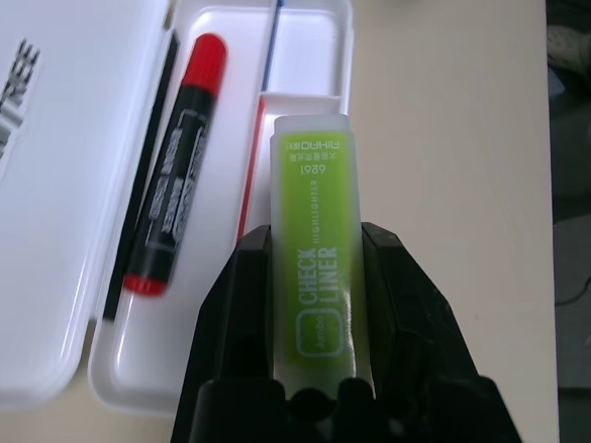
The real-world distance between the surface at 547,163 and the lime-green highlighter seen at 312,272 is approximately 138 mm.
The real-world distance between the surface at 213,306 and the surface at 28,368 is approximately 96 mm.
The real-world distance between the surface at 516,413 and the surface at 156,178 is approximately 169 mm.
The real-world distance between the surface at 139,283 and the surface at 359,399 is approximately 116 mm.
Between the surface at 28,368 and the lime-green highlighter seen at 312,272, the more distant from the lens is the surface at 28,368.
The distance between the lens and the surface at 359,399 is 61 mm.
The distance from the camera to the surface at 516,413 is 152 mm.
